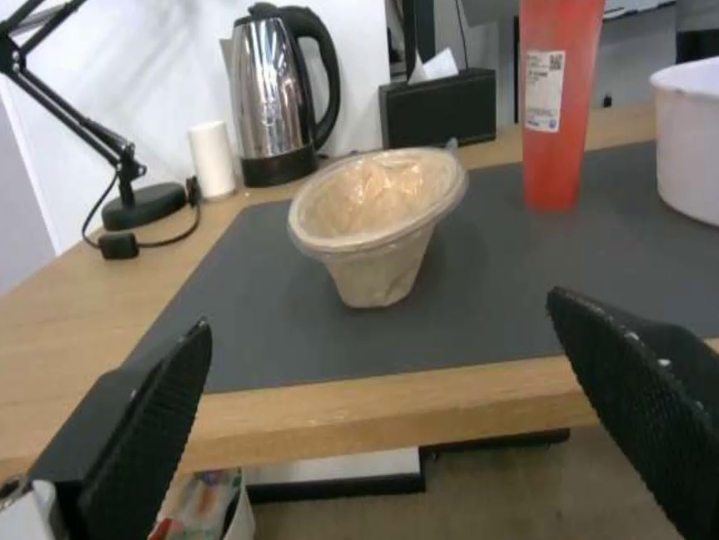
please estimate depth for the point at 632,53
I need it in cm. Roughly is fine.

It's 267cm away.

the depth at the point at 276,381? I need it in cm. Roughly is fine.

Its depth is about 29cm.

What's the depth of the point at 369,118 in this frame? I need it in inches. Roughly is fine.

The point at 369,118 sits about 35in away.

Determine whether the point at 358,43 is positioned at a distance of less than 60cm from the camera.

no

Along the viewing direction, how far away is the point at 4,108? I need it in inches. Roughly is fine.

Somewhere near 34in.

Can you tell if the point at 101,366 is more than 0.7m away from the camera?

no

